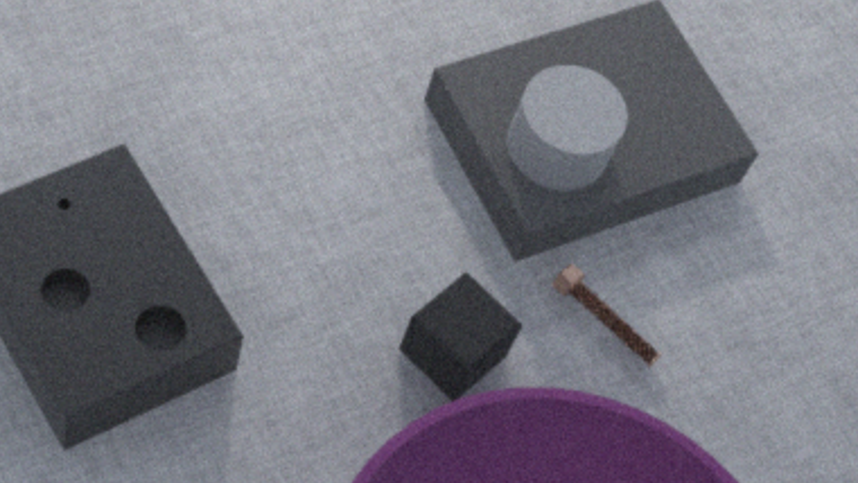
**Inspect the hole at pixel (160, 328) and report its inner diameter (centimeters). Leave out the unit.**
2

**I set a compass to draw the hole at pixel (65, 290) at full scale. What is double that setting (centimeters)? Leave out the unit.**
2

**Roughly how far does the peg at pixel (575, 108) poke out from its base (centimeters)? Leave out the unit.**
3

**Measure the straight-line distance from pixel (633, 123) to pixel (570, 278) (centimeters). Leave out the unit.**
8

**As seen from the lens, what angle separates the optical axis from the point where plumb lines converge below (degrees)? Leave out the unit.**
32

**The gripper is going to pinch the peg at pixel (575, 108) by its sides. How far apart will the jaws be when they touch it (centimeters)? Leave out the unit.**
4

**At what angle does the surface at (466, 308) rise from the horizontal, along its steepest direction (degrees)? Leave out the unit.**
0

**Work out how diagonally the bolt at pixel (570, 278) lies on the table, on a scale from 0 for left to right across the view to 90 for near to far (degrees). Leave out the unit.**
44

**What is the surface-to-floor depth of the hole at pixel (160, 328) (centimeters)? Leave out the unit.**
1

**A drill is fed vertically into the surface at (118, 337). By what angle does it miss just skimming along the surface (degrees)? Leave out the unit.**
90

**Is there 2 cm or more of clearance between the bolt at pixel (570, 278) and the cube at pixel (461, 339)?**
Yes.

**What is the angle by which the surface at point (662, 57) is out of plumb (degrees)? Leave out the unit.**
90

